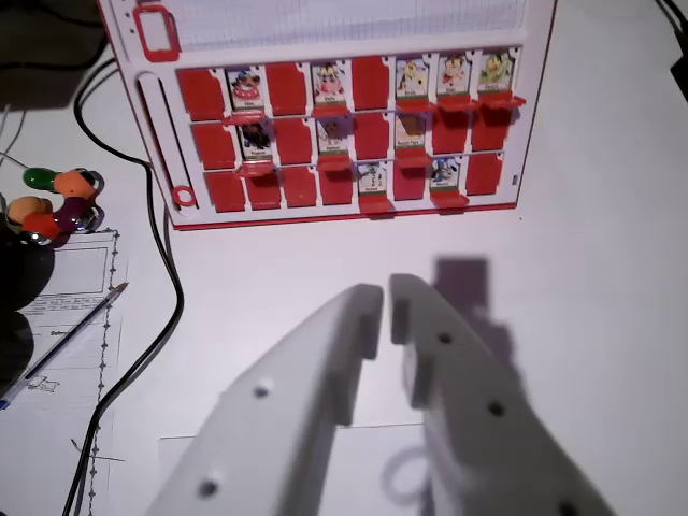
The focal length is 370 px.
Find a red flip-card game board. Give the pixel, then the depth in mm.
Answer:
(338, 187), 326 mm

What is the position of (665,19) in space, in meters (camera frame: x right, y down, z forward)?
(0.359, -0.252, 0.407)

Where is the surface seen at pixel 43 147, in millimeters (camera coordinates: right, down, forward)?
(-311, -99, 383)

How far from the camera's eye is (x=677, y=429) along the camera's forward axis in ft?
0.943

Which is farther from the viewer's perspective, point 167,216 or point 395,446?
point 167,216

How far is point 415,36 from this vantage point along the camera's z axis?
0.879 ft

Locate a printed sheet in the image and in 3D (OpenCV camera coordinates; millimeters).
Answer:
[65, 366], at (-240, 105, 319)

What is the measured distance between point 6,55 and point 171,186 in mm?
318

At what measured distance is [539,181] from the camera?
35.3 centimetres

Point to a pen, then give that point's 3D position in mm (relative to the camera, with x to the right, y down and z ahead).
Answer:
(81, 328), at (-231, 74, 327)

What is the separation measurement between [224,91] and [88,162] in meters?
0.192

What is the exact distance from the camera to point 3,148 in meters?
0.386

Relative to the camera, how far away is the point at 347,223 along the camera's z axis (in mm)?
346

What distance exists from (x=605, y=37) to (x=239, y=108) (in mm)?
399

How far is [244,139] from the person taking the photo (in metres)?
0.301

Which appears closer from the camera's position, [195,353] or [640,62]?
[195,353]

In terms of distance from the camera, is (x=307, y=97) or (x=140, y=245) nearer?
(x=307, y=97)

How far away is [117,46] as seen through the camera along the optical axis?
0.266 metres

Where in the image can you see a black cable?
[161, 247]

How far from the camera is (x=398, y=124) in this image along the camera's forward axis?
0.981 ft

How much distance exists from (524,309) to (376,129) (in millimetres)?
196
